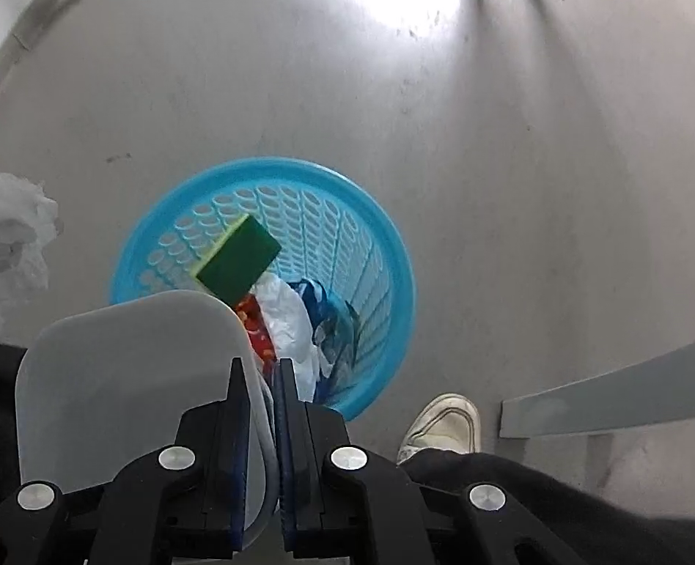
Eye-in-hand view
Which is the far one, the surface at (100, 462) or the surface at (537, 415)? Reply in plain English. Measured from the camera, the farther of the surface at (100, 462) and the surface at (537, 415) is the surface at (537, 415).
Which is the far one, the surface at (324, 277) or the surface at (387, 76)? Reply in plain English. Measured from the camera, the farther of the surface at (324, 277) and the surface at (387, 76) is the surface at (387, 76).
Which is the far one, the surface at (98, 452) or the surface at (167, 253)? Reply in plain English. Measured from the camera, the farther of the surface at (98, 452) and the surface at (167, 253) is the surface at (167, 253).
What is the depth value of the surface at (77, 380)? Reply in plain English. Relative to the camera, the surface at (77, 380) sits at a depth of 109 mm.
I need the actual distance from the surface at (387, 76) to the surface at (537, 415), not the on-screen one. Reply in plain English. The straight-line distance between the surface at (387, 76) and the surface at (537, 415) is 632 mm.
